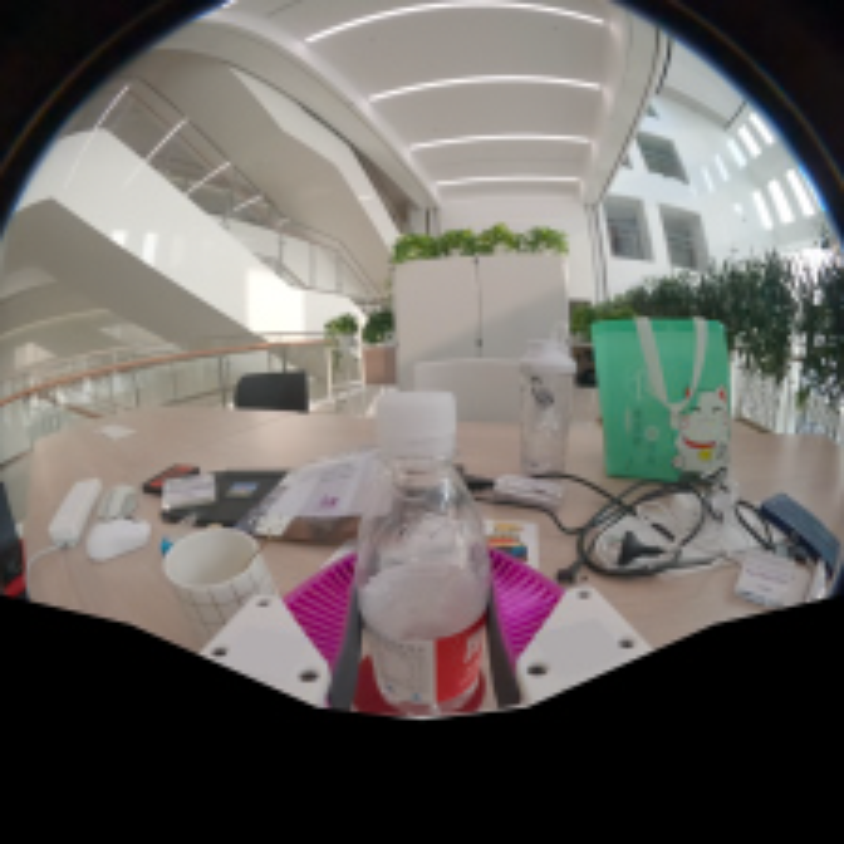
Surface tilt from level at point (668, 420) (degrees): 90 degrees
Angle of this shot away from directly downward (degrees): 76 degrees
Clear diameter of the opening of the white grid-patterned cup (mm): 76 millimeters
